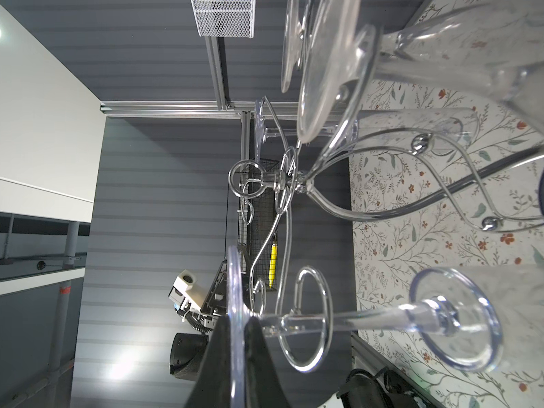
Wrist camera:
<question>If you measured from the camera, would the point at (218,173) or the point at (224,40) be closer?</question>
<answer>The point at (224,40)</answer>
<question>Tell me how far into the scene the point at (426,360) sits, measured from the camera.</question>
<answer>0.499 m</answer>
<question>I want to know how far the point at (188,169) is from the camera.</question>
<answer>0.827 m</answer>
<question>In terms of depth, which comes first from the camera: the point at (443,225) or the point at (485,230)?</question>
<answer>The point at (485,230)</answer>
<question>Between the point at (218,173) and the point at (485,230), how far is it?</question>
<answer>0.702 m</answer>
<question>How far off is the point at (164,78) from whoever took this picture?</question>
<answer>0.701 m</answer>
